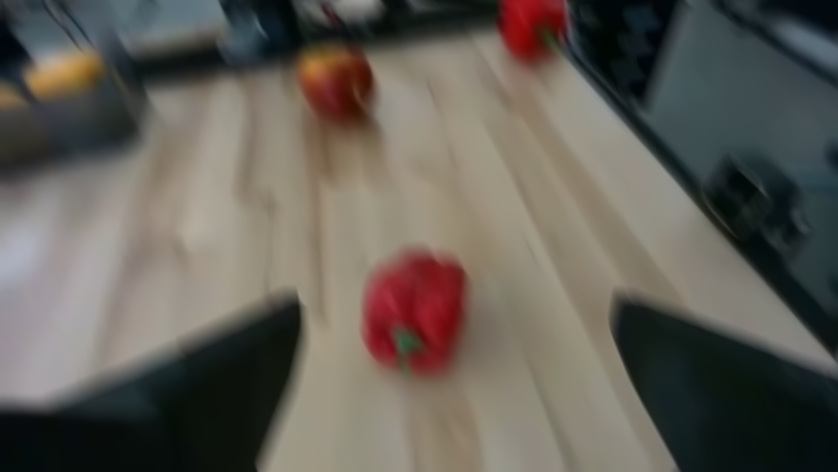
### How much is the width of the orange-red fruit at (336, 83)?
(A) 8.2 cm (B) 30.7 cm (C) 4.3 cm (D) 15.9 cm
A

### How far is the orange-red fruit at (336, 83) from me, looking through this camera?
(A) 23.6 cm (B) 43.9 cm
B

